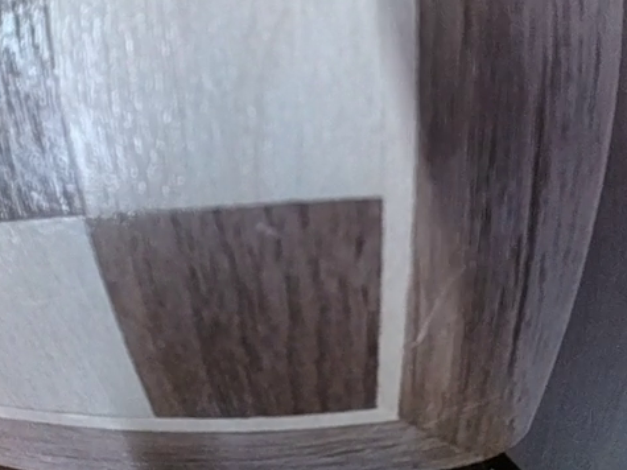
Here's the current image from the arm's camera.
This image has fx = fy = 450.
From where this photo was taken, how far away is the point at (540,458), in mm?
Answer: In this image, the depth of the point at (540,458) is roughly 113 millimeters.
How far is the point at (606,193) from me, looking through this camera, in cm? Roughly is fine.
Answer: Measured from the camera, the point at (606,193) is 7 centimeters away.
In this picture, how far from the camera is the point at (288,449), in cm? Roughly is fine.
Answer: The point at (288,449) has a depth from the camera of 7 centimeters.
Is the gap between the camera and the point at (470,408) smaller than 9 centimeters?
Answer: yes
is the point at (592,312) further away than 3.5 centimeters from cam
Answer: yes
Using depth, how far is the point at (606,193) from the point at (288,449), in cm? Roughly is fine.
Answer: The vector from the point at (606,193) to the point at (288,449) has a length of 7 centimeters.
